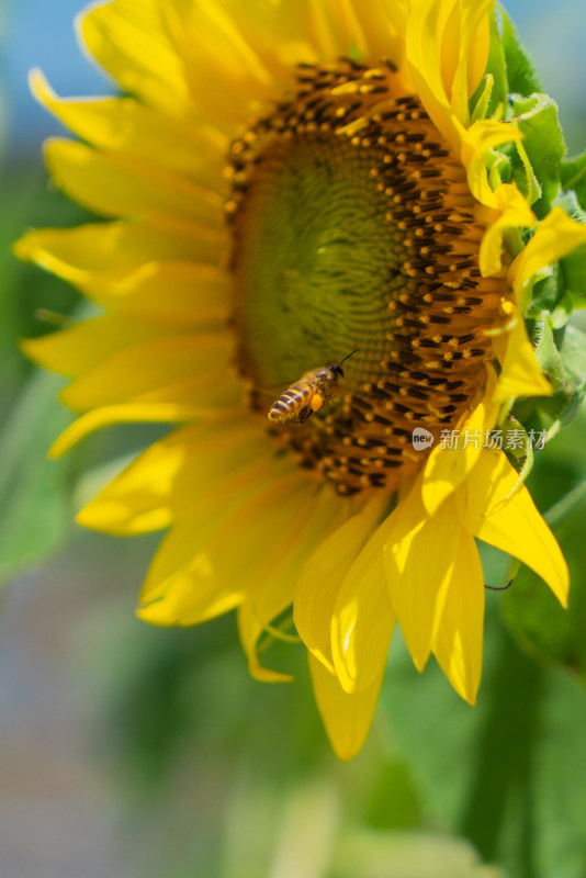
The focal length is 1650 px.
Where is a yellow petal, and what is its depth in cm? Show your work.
Location: (115, 248)
Endpoints: (14, 250), (223, 244)
Apparent size = sqrt((223 - 14)^2 + (250 - 244)^2) = 209 px
True size ≈ 3.9 cm
Distance from the camera = focal length * true size / apparent size = 1650 * 3.9 / 209 = 30.8 cm
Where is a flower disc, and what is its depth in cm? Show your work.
Location: (358, 271)
Endpoints: (331, 67), (387, 485)
Apparent size = sqrt((387 - 331)^2 + (485 - 67)^2) = 422 px
True size ≈ 6.9 cm
Distance from the camera = focal length * true size / apparent size = 1650 * 6.9 / 422 = 27.0 cm
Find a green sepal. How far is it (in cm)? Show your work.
Location: (539, 148)
Endpoints: (534, 94), (543, 215)
Apparent size = sqrt((543 - 534)^2 + (215 - 94)^2) = 121 px
True size ≈ 1.8 cm
Distance from the camera = focal length * true size / apparent size = 1650 * 1.8 / 121 = 24.5 cm
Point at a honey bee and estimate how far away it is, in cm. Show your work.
Location: (308, 393)
Endpoints: (273, 420), (357, 349)
Apparent size = sqrt((357 - 273)^2 + (420 - 349)^2) = 110 px
True size ≈ 1.8 cm
Distance from the camera = focal length * true size / apparent size = 1650 * 1.8 / 110 = 27.0 cm
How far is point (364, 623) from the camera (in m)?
0.25
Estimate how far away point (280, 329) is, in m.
0.28
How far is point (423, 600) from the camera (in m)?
0.24
